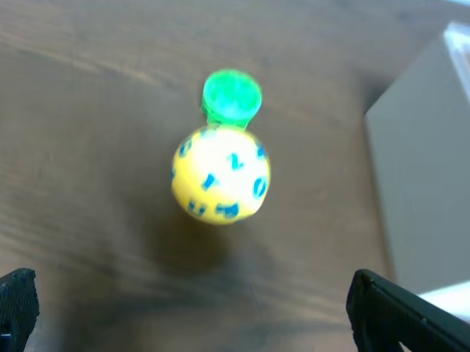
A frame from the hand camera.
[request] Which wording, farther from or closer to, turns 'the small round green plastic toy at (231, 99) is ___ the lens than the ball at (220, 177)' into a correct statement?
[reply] farther from
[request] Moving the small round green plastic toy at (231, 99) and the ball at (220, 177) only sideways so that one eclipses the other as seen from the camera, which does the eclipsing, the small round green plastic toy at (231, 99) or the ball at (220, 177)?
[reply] the ball
